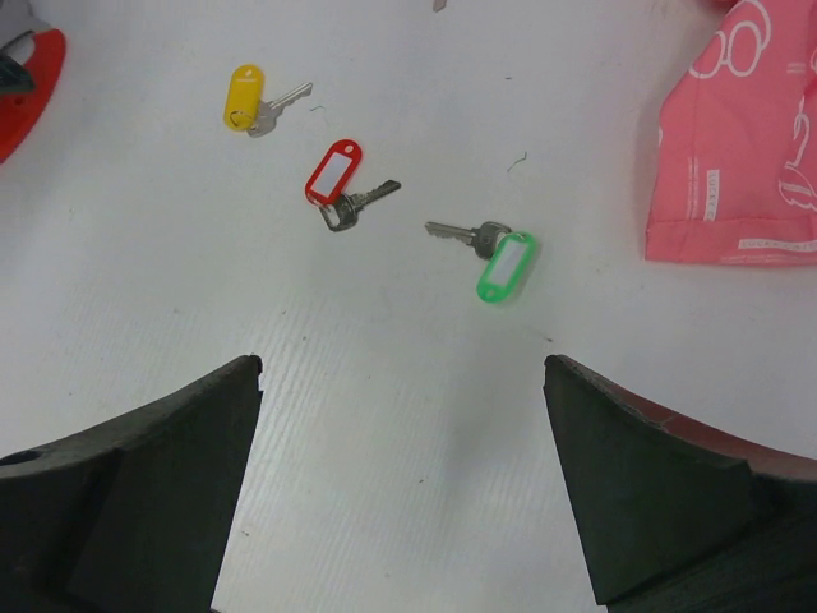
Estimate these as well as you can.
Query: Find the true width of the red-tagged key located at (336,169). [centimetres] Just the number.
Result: 2.0
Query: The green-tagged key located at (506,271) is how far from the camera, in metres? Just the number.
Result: 0.284
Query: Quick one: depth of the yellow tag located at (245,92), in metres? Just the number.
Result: 0.329
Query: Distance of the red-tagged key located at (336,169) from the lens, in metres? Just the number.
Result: 0.316
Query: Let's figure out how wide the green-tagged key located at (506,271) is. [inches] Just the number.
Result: 0.9
